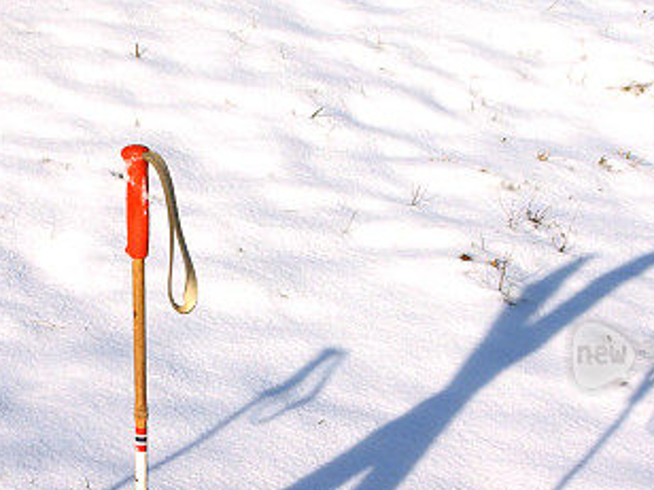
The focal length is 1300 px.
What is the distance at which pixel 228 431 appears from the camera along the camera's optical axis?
12.6 feet

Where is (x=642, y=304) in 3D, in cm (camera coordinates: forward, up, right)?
(491, -22, 115)

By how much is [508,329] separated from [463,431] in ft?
2.35

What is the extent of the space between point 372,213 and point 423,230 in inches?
8.5

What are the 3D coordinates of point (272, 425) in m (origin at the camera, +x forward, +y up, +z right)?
(3.92, -0.55, -0.16)

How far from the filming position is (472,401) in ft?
13.8

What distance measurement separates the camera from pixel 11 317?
4.24 meters

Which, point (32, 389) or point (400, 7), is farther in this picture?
point (400, 7)

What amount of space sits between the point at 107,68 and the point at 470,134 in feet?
5.38

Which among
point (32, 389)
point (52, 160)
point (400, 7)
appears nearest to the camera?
point (32, 389)

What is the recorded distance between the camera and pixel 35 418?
373 cm

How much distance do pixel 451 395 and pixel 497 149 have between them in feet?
6.17

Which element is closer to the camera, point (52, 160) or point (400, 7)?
point (52, 160)

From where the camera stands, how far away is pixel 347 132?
5.76 m

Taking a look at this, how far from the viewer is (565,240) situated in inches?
207

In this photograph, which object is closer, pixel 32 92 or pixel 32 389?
pixel 32 389

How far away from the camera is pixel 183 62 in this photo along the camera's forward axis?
237 inches

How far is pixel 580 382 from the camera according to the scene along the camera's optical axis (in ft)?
14.5

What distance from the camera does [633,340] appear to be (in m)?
4.68

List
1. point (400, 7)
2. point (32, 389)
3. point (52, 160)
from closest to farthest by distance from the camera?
point (32, 389) → point (52, 160) → point (400, 7)

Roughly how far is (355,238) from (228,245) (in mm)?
506

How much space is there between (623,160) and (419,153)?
93 cm

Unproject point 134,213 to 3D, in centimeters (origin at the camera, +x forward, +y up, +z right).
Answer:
(204, 5, -30)
